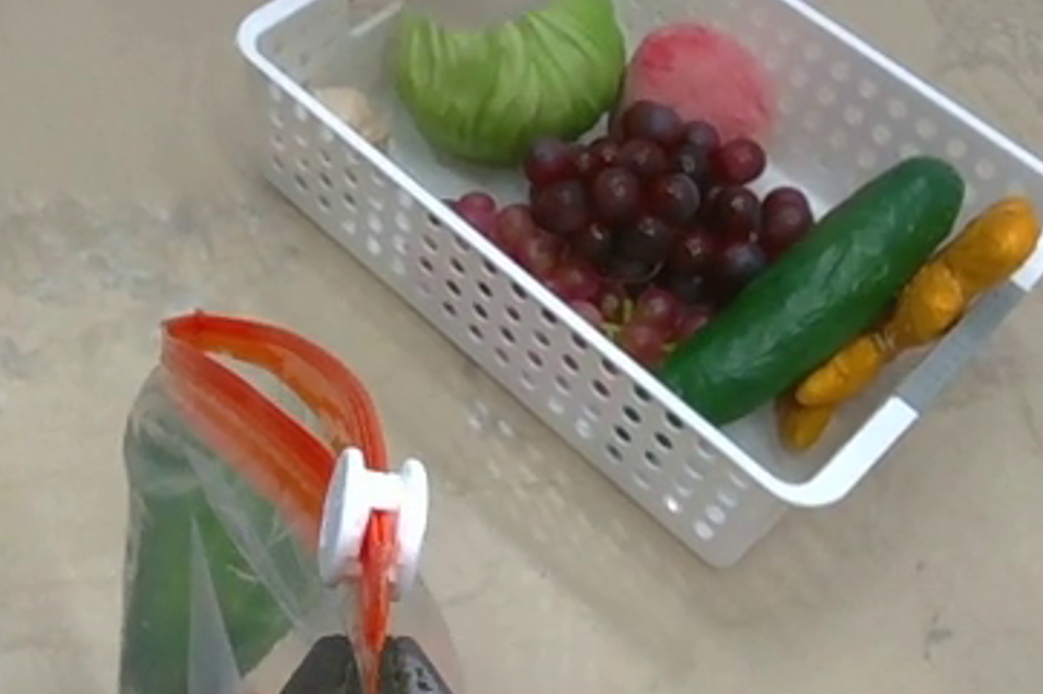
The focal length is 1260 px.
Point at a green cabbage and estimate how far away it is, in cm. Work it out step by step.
Location: (505, 87)
Endpoints: (400, 98), (625, 58)
Span in pixels = √((625 - 400)² + (98 - 58)²) = 229 px
Physical span ≈ 9.9 cm
Depth = focal length · physical span / span in pixels = 1260 · 9.9 / 229 = 54.5 cm
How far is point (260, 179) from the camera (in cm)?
57.6
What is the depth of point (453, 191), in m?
0.571
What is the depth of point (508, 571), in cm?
48.1
